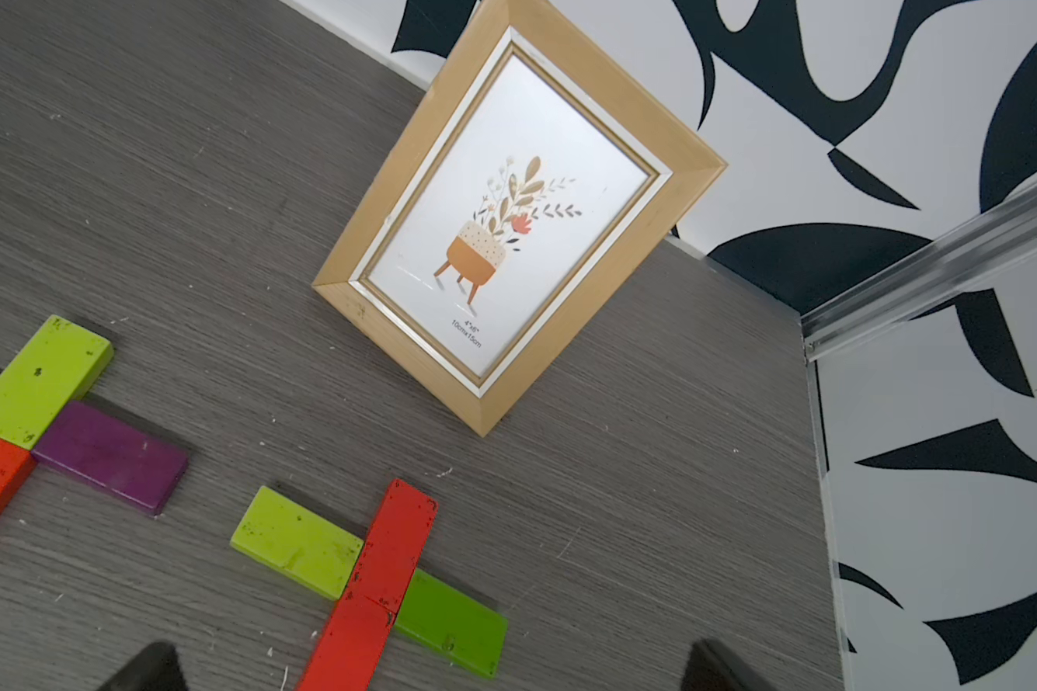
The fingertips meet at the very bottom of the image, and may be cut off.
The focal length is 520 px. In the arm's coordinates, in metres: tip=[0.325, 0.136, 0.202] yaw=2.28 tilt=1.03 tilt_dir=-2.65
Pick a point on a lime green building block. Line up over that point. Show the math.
Lime green building block: pixel (281, 533)
Spot straight below the gripper: (317, 682)
Error right in the picture ≈ -0.026 m
Error up in the picture ≈ 0.059 m
Picture right, in the arm's axes = (cos(yaw), sin(yaw)) = (cos(2.28), sin(2.28)) = (-0.651, 0.759)
Picture up, in the arm's axes = (-sin(yaw), cos(yaw)) = (-0.759, -0.651)
Move = error right × picture right + error up × picture up = -0.026 × (-0.651, 0.759) + 0.059 × (-0.759, -0.651) = (-0.028, -0.058) m
New position = tip + move = (0.325, 0.136) + (-0.028, -0.058) = (0.297, 0.078) m
Distance to move = √((-0.028)² + (-0.058)²) = 0.064 m
Lined up before moving (within 0.02 m)? 0.064 ≥ 0.02, so no
